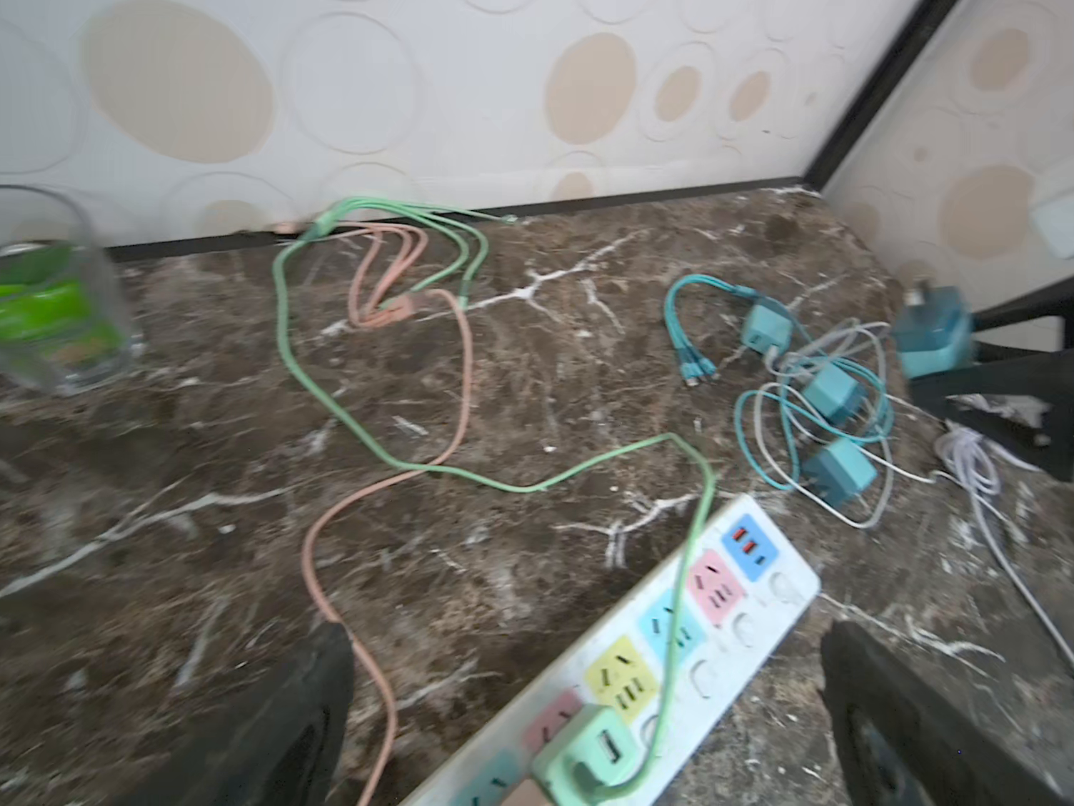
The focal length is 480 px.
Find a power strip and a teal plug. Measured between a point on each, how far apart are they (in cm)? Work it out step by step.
Power strip: at (753, 584), depth ~ 32.2 cm
Teal plug: at (838, 471), depth ~ 40.1 cm
Offset across the image ~ 11.4 cm
Depth offset = 40.1 - 32.2 = 7.9 cm
Straight-line distance = sqrt(offset across the image**2 + depth offset**2) = sqrt(11.4**2 + 7.9**2) = 13.9 cm
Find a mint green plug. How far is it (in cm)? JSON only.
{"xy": [590, 757], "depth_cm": 21.1}
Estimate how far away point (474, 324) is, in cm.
41.3
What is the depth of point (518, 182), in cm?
53.0
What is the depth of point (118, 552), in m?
0.266
